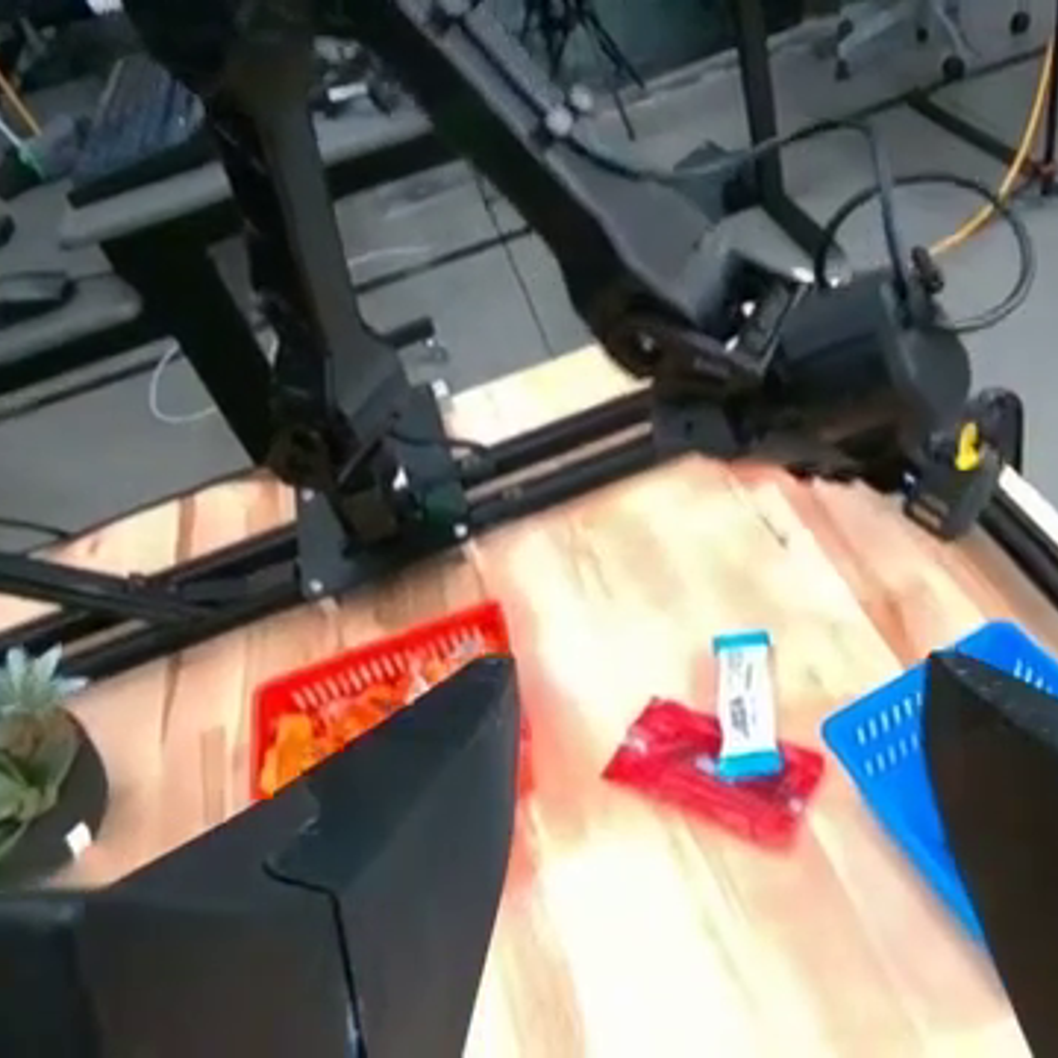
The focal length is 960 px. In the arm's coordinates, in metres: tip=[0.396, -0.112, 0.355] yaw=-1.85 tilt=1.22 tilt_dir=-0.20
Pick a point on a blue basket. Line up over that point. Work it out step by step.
Blue basket: at (871, 733)
Going straight down, the gripper lands: below the picture
Error right in the picture ≈ 0.036 m
Error up in the picture ≈ 0.224 m
Picture right, in the arm's axes = (cos(yaw), sin(yaw)) = (cos(-1.85), sin(-1.85)) = (-0.276, -0.961)
Picture up, in the arm's axes = (-sin(yaw), cos(yaw)) = (0.961, -0.276)
Move = error right × picture right + error up × picture up = 0.036 × (-0.276, -0.961) + 0.224 × (0.961, -0.276) = (0.205, -0.096) m
Target = tip + move = (0.396, -0.112) + (0.205, -0.096) = (0.601, -0.208) m
Distance to move = √(0.205² + (-0.096)²) = 0.226 m
Lined up before moving (within 0.02 m)? 0.226 ≥ 0.02, so no
